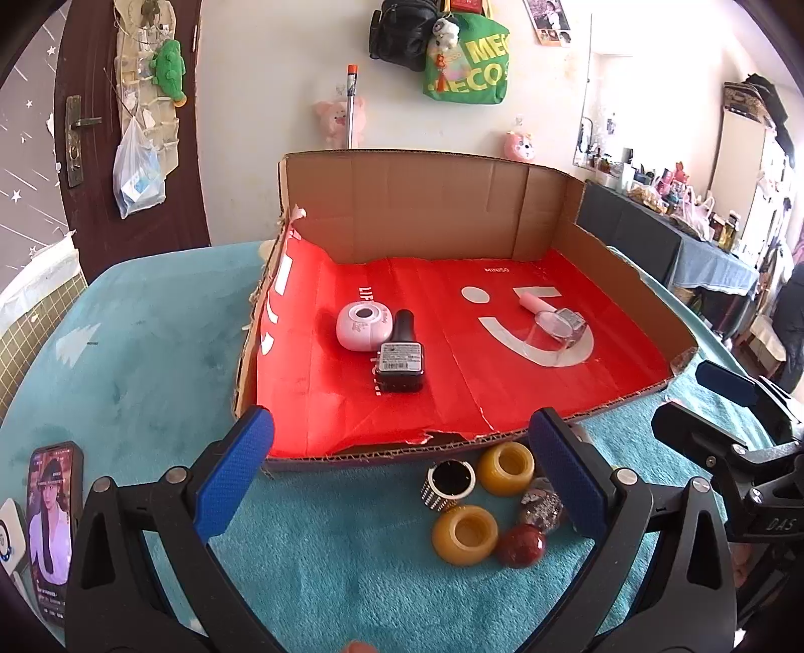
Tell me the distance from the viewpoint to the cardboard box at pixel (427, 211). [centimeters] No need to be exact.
35 cm

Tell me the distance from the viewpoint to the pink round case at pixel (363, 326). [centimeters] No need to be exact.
24 cm

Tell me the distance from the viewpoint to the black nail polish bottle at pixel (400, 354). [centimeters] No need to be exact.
22 cm

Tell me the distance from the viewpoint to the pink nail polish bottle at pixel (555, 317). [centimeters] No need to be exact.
25 cm

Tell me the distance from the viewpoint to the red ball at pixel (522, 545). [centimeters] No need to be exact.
12 cm

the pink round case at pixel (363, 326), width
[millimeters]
45 mm

